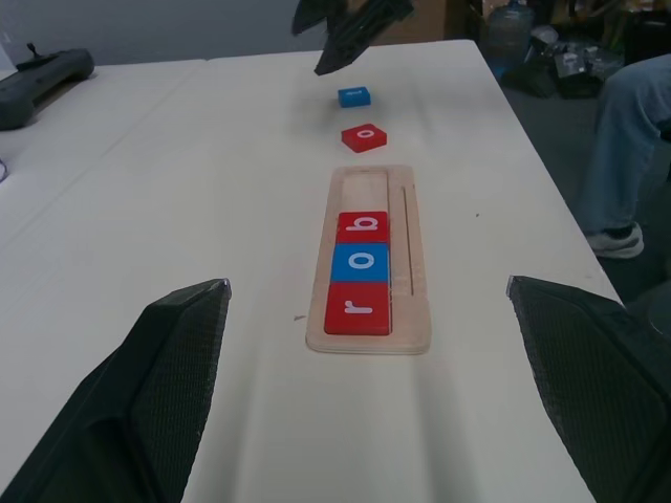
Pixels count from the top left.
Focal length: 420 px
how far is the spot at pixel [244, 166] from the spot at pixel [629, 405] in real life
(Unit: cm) 31.5 cm
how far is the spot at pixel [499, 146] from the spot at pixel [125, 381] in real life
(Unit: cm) 33.4 cm
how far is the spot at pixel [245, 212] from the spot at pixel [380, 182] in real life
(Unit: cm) 9.8 cm
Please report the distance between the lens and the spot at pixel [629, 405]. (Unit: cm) 6.4 cm
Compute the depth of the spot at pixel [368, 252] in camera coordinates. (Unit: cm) 23.4 cm
